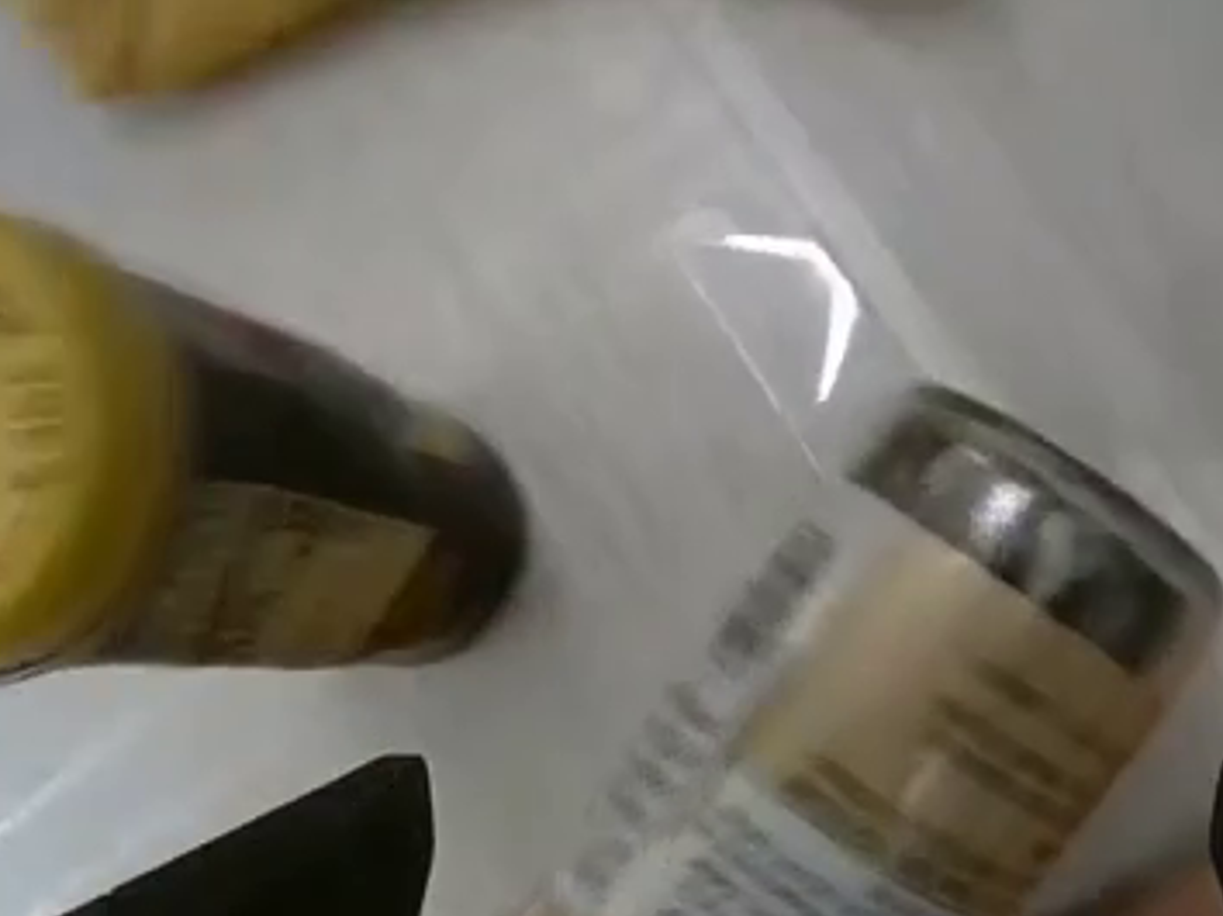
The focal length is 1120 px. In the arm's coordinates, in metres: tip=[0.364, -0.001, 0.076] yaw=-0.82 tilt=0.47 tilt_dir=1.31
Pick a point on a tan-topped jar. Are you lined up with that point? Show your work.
Tan-topped jar: at (851, 800)
Going straight down, the gripper lands at: (870, 787)
Error right in the picture ≈ -0.002 m
Error up in the picture ≈ -0.002 m
Picture right, in the arm's axes = (cos(yaw), sin(yaw)) = (cos(-0.82), sin(-0.82)) = (0.682, -0.731)
Picture up, in the arm's axes = (-sin(yaw), cos(yaw)) = (0.731, 0.682)
Move = error right × picture right + error up × picture up = -0.002 × (0.682, -0.731) + (-0.002) × (0.731, 0.682) = (-0.003, 0.000) m
Target = tip + move = (0.364, -0.001) + (-0.003, 0.000) = (0.361, -0.001) m
Distance to move = √((-0.003)² + 0.000²) = 0.003 m
Lined up (within 0.02 m)? 0.003 < 0.02, so yes
